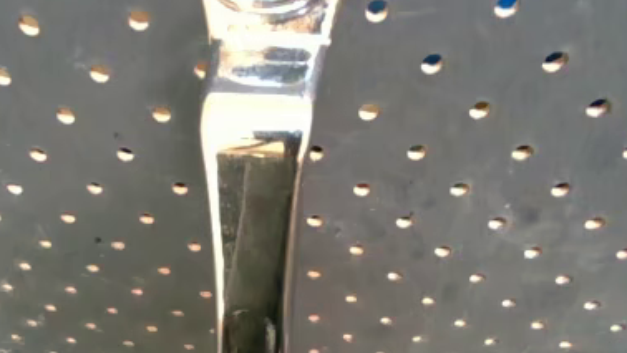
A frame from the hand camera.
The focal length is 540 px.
Question: Determine whether the spot at (x=342, y=173) is positioned at a distance of less than 7 cm from the camera. (yes/no)
Answer: No

Question: Give me the depth of the spot at (x=495, y=184). Answer in a sentence.
Answer: In camera coordinates, the spot at (x=495, y=184) has a depth of 15.1 cm.

Question: what is distance of the spot at (x=133, y=115) to the camera
Answer in a sentence.
Answer: The image puts the spot at (x=133, y=115) at a depth of 13.5 cm.

Question: distance camera the spot at (x=568, y=305)
Answer in a sentence.
Answer: The z-distance from the camera to the spot at (x=568, y=305) is 18.7 cm.

Question: Report the depth value at the spot at (x=309, y=274). Answer in a sentence.
Answer: The spot at (x=309, y=274) lies at roughly 18.0 cm from the camera.

Question: Is the spot at (x=428, y=252) farther from the camera than the spot at (x=85, y=121)? (yes/no)
Answer: Yes

